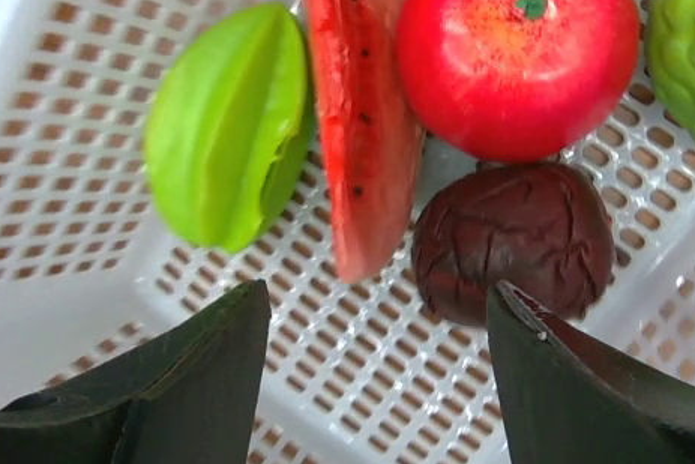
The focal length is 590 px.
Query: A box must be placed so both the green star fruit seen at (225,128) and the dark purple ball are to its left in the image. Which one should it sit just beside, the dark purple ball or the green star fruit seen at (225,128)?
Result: the dark purple ball
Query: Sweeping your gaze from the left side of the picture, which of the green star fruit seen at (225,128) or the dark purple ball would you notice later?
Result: the dark purple ball
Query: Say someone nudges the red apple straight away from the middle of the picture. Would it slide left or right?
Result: right
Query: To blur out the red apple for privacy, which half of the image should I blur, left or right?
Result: right
